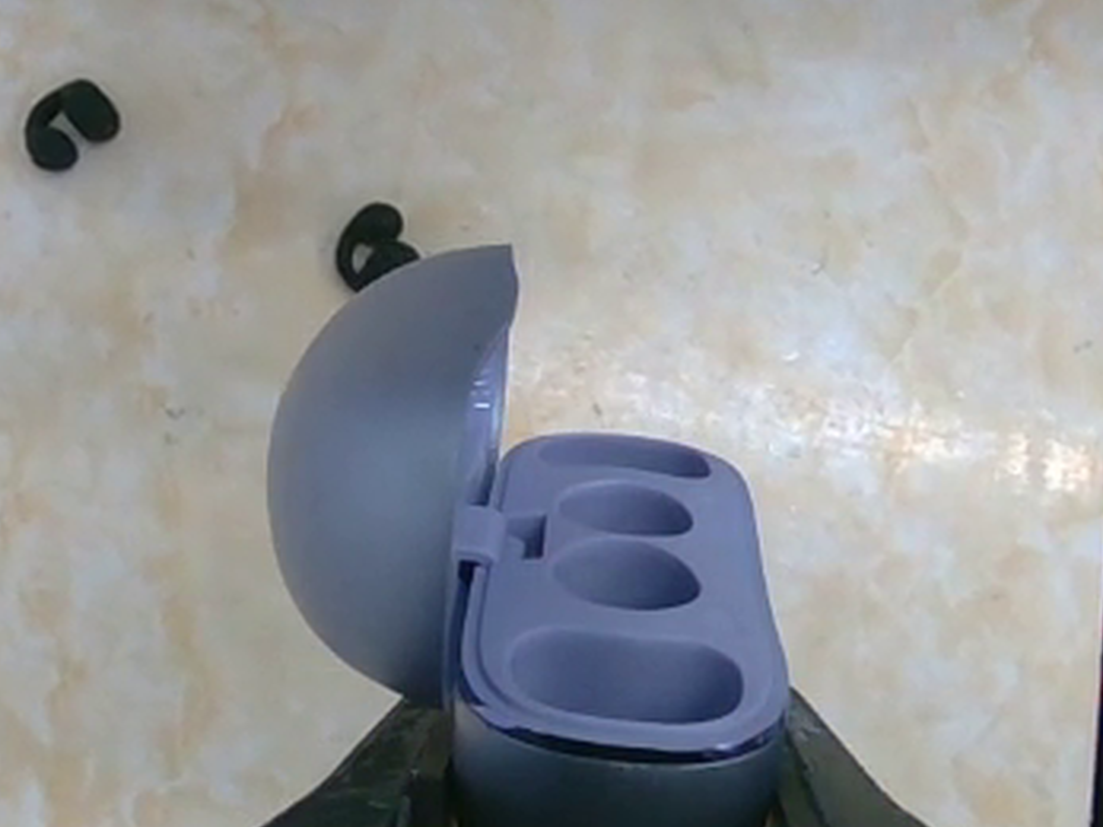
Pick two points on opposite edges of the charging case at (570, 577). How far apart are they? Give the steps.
True span ≈ 3.6 cm
Edges: (400, 692), (733, 468)
Apparent span = sqrt((733 - 400)^2 + (692 - 468)^2) = 401 px
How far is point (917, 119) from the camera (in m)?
0.417
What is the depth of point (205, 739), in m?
0.355
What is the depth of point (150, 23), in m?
0.395
